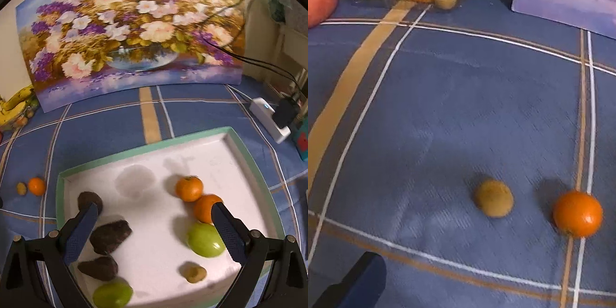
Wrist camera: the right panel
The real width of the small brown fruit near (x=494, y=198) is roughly 3.0 centimeters.
